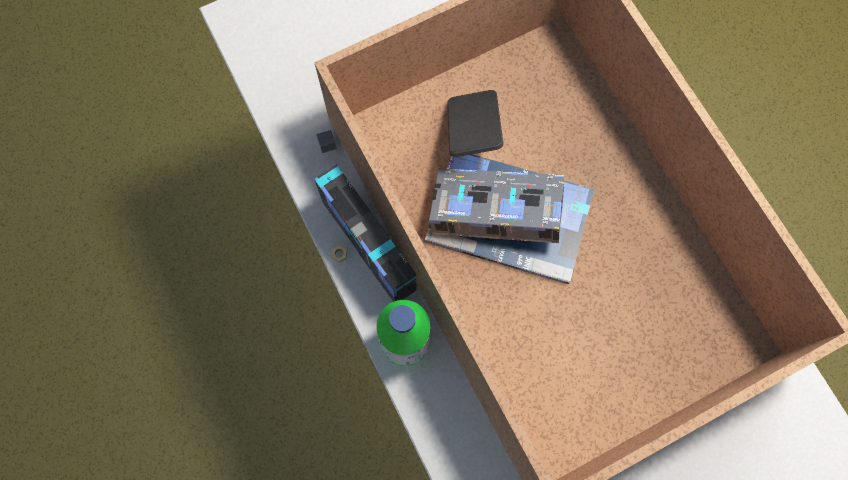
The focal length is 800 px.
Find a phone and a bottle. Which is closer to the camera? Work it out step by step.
Phone: at (474, 123), depth ≈ 110.0 cm
Bottle: at (404, 332), depth ≈ 91.4 cm
Depths: 91.4 < 110.0
Closer: bottle
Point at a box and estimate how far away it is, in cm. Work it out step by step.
Position in the image: (497, 205)
Endpoints: (433, 200), (561, 209)
Apparent span = √((561 − 433)² + (209 − 200)²) = 128 px
Physical span ≈ 17.0 cm
Distance from the camera = focal length × physical span / apparent span = 800 × 17.0 / 128 = 106.2 cm
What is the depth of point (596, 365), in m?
1.068
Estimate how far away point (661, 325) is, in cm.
108.3
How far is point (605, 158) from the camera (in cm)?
115.0
